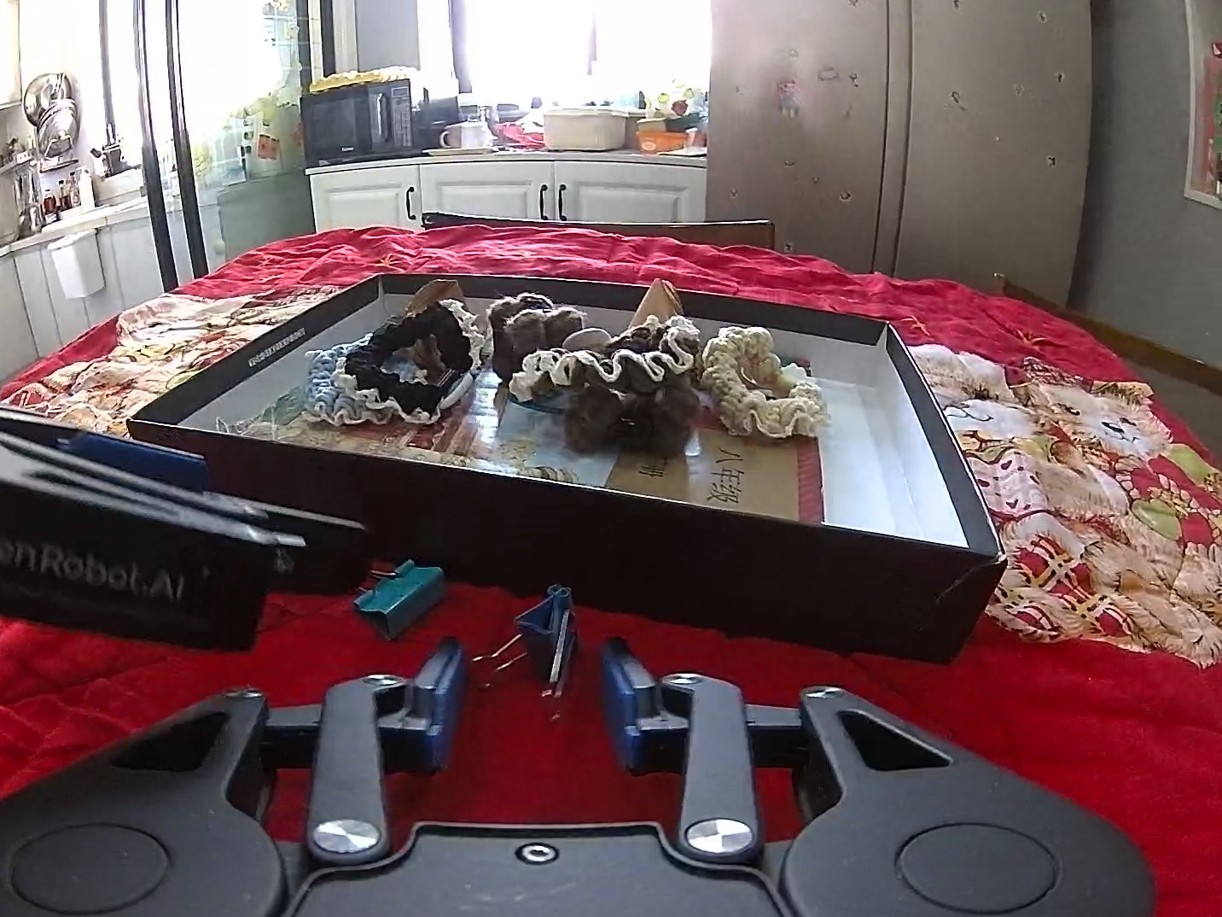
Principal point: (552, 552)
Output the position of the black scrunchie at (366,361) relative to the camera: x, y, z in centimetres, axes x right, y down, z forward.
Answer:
[-8.0, -6.4, 28.7]
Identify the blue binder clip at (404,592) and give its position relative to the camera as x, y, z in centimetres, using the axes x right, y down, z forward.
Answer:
[-4.0, 2.9, 18.9]
